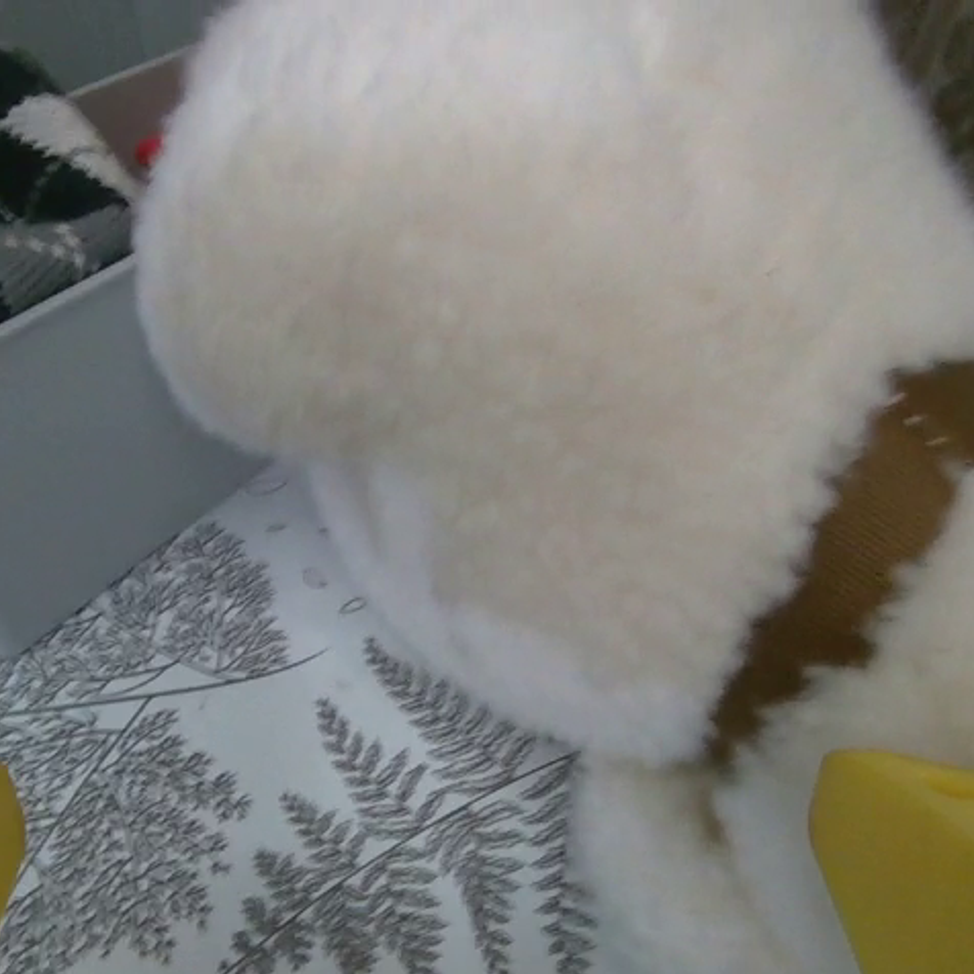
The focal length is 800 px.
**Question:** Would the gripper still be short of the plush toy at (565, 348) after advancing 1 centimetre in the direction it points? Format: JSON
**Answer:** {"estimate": true}

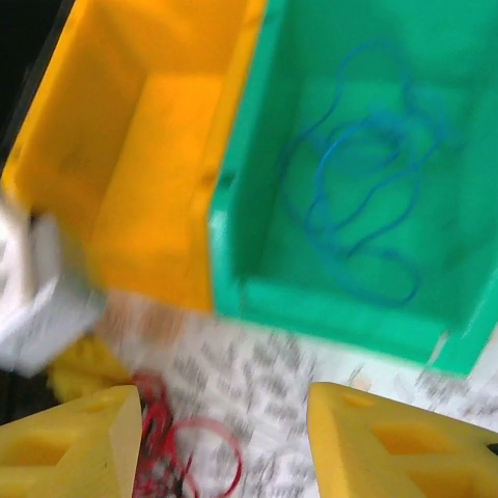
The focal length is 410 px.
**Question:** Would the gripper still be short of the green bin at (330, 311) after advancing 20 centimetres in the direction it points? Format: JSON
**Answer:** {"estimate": false}

